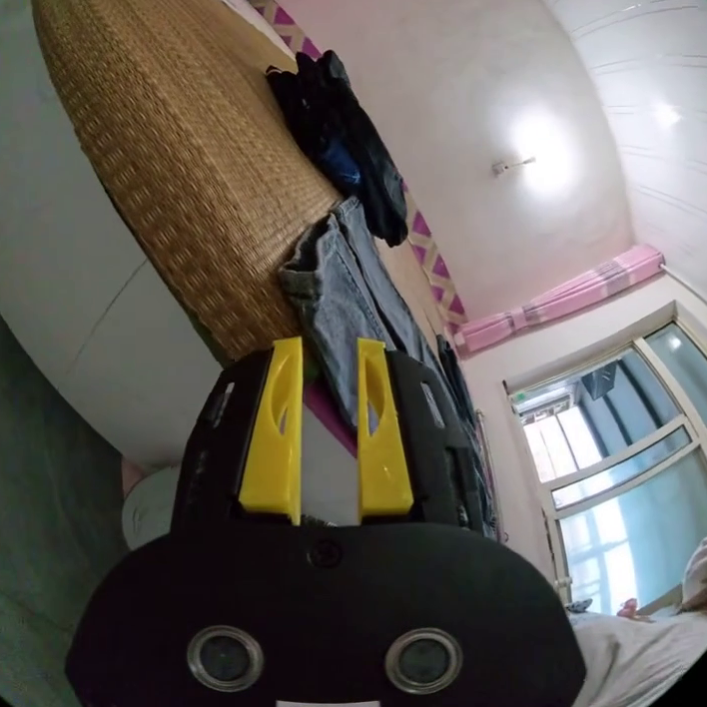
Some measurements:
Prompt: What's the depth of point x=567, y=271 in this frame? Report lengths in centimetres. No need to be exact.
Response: 210 centimetres.

